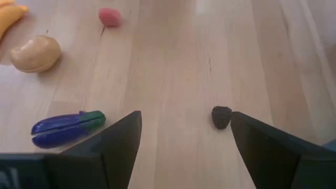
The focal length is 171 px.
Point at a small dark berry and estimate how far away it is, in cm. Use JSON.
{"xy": [221, 117], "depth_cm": 20.0}
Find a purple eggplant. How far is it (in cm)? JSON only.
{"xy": [66, 127], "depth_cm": 18.2}
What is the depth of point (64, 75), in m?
0.24
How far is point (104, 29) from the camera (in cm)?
26.7
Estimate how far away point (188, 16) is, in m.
0.28
